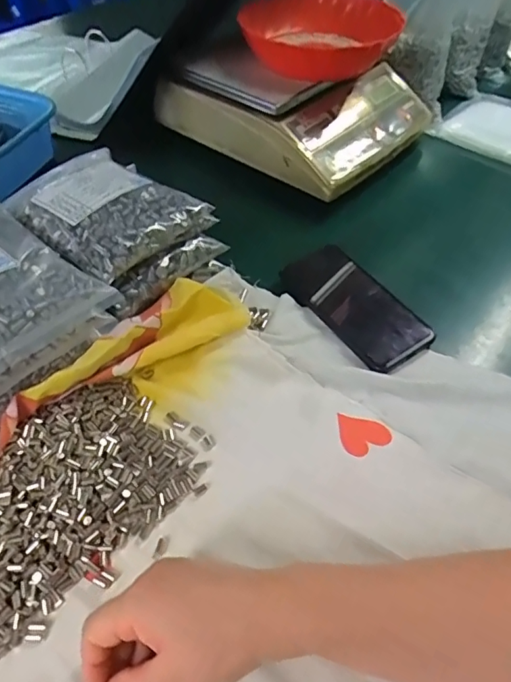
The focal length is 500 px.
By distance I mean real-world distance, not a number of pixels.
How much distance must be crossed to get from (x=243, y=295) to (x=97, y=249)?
16.4 cm

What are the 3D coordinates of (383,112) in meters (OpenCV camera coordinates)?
(0.181, -0.323, 0.709)

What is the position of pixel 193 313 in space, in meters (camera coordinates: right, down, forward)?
(-0.059, -0.026, 0.471)

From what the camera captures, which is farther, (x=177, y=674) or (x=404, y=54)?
(x=404, y=54)

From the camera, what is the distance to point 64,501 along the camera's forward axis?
1.196ft

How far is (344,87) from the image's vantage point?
67.3 centimetres

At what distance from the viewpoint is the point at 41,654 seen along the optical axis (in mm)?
315

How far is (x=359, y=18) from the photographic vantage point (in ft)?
2.304

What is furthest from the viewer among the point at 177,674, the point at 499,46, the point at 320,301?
the point at 499,46

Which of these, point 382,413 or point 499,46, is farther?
point 499,46

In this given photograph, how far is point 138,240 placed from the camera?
44.8cm

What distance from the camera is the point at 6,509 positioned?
0.354 metres

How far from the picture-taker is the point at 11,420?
1.287 feet

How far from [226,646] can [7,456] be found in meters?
0.228

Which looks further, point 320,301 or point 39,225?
point 320,301

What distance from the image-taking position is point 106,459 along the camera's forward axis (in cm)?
39.7

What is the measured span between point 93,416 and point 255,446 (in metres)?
0.142

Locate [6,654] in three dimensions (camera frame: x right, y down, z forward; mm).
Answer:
(-160, 201, 314)

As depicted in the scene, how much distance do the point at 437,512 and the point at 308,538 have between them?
0.101 m

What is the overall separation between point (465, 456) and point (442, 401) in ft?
0.178

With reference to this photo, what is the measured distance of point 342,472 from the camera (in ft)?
1.318

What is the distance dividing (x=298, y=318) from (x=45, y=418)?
25.5 centimetres

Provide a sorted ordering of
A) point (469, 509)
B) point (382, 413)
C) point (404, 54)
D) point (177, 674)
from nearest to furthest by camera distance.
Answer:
point (177, 674)
point (469, 509)
point (382, 413)
point (404, 54)
